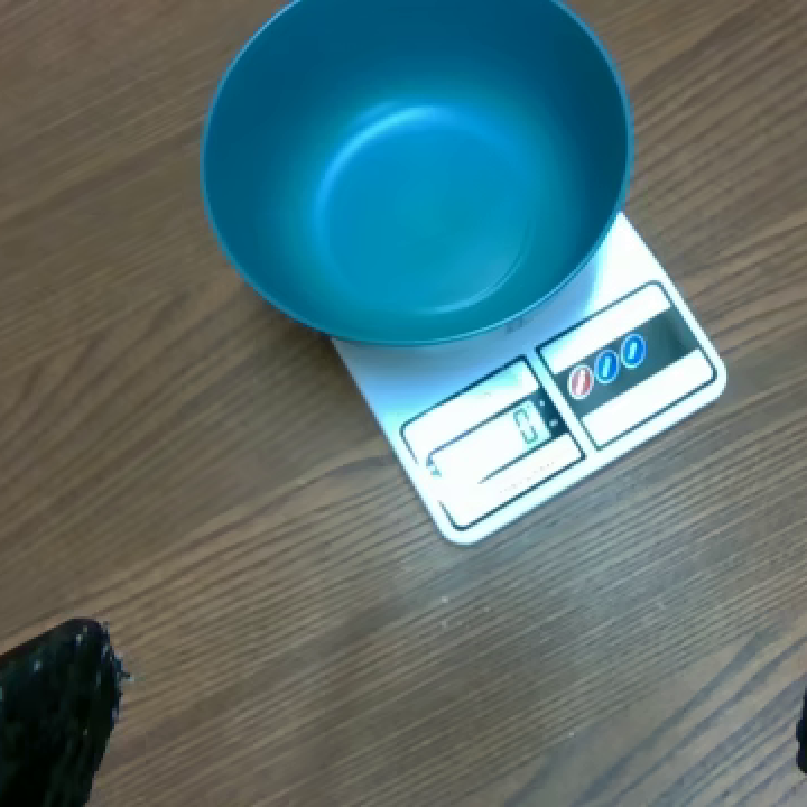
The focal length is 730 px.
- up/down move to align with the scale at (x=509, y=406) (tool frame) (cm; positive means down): 8
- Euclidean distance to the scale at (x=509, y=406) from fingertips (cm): 24
